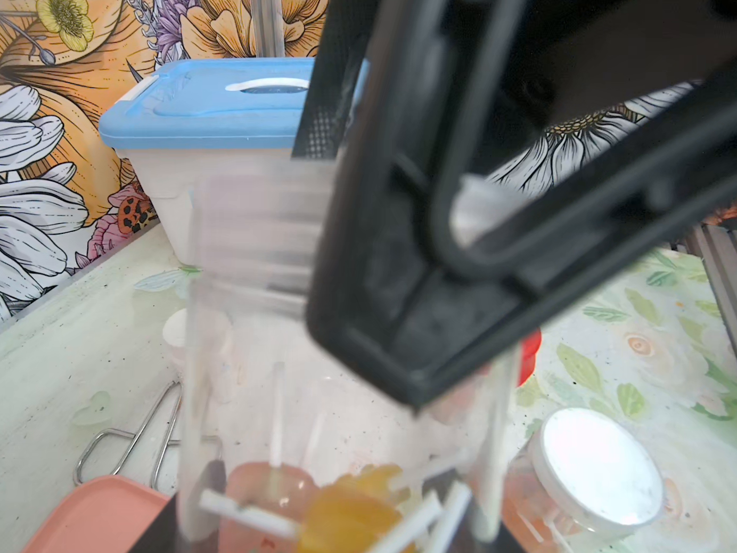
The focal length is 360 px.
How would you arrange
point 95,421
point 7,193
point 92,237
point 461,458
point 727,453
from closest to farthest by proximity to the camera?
point 461,458, point 95,421, point 727,453, point 7,193, point 92,237

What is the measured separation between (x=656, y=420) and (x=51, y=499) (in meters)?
0.520

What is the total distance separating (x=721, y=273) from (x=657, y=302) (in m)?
0.121

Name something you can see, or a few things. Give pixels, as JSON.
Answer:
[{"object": "candies", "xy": [342, 523]}]

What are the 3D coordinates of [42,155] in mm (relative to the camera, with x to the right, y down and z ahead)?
(-394, -137, 390)

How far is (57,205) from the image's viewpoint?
1.376ft

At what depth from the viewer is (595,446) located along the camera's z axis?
0.656 feet

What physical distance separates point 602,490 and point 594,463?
0.039ft

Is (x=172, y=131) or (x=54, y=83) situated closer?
(x=172, y=131)

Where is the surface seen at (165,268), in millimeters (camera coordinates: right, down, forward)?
(-275, -10, 455)

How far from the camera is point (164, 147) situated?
0.323 m

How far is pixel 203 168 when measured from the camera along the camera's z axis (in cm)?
35.6

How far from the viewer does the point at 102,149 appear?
455mm

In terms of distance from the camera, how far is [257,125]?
33.1 centimetres

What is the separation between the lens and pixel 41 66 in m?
0.366

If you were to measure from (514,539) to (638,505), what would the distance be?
0.156m

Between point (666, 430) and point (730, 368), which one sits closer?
point (666, 430)

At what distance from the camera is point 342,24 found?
7.9cm
